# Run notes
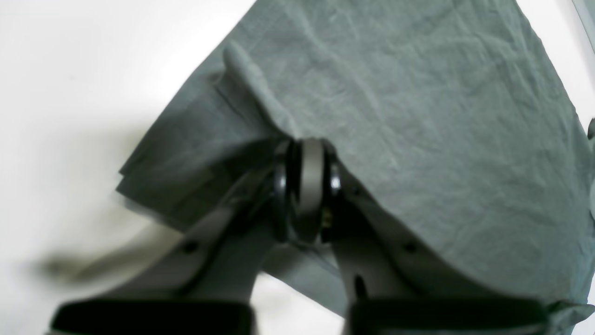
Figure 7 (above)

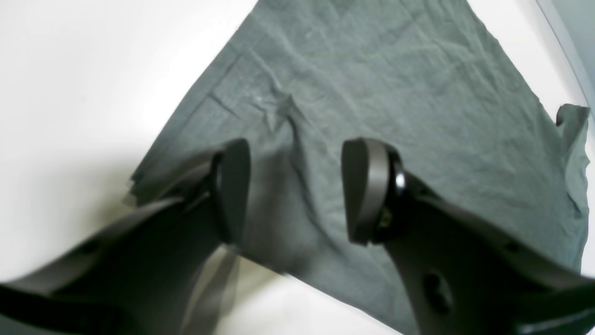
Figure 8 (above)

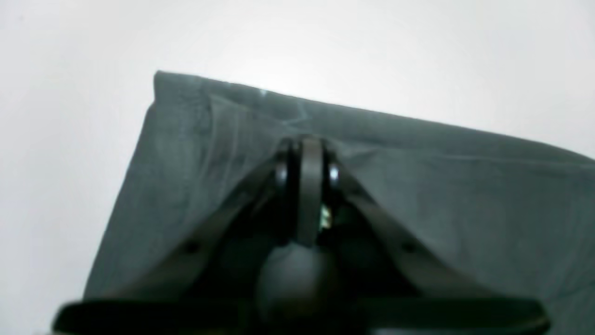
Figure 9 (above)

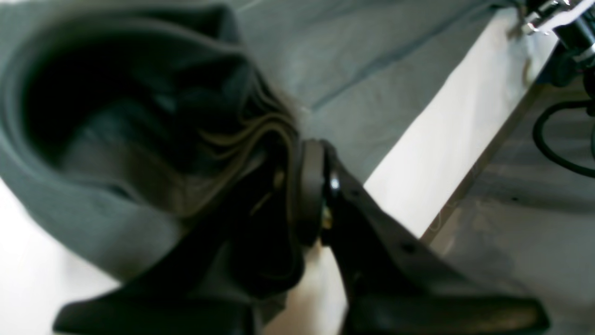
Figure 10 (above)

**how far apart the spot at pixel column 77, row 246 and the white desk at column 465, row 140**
33.1 cm

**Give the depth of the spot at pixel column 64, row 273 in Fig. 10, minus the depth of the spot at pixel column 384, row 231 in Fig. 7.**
4.8 cm

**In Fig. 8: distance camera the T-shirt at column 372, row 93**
23.4 cm

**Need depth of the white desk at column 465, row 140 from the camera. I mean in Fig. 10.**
27.6 cm

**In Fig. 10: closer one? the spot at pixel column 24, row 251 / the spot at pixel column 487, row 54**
the spot at pixel column 24, row 251

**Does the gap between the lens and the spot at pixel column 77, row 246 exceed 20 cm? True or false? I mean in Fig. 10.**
false

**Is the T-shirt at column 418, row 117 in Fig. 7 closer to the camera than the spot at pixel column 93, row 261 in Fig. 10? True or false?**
false

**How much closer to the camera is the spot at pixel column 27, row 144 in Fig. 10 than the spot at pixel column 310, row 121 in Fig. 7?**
7.9 cm

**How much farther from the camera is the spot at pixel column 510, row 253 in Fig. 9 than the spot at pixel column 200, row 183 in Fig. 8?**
7.3 cm

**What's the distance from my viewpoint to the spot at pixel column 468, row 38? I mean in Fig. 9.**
16.2 cm

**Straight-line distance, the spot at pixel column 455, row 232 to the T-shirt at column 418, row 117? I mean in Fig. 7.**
12.3 cm

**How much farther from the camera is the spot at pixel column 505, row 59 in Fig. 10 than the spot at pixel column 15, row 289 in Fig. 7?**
16.8 cm

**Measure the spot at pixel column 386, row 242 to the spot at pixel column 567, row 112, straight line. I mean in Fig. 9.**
19.2 cm

